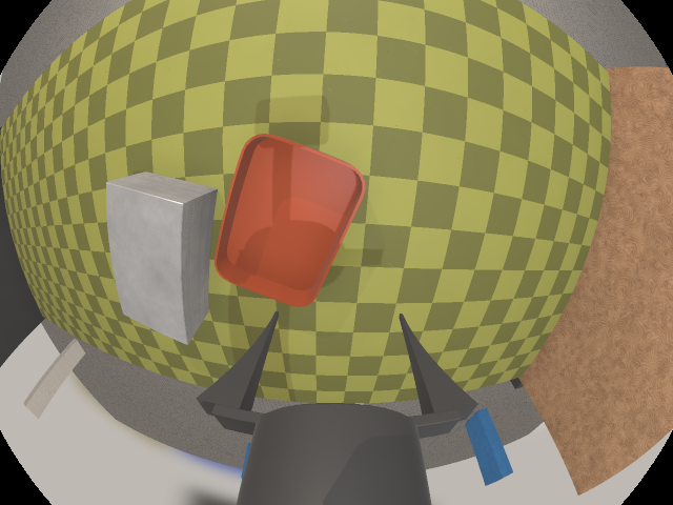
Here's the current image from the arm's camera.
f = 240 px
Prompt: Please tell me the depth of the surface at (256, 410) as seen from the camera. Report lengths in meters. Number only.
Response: 1.543

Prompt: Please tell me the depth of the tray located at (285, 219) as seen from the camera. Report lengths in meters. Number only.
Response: 0.253

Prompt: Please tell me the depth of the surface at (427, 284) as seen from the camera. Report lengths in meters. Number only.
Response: 0.294

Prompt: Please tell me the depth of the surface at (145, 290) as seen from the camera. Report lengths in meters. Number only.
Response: 0.211

